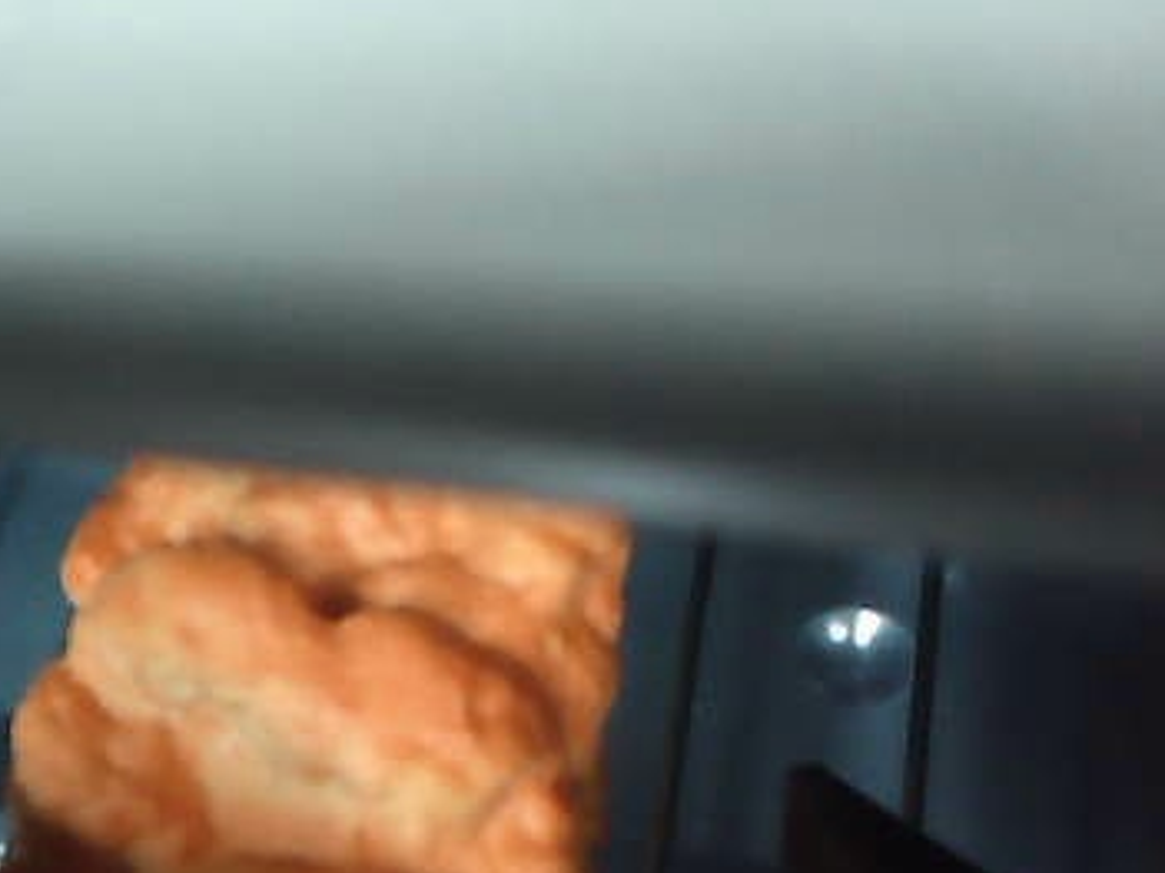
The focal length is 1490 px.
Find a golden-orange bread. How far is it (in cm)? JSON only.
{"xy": [217, 715], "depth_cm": 11.3}
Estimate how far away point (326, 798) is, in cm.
11.0
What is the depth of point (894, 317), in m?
0.060
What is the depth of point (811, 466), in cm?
6.7
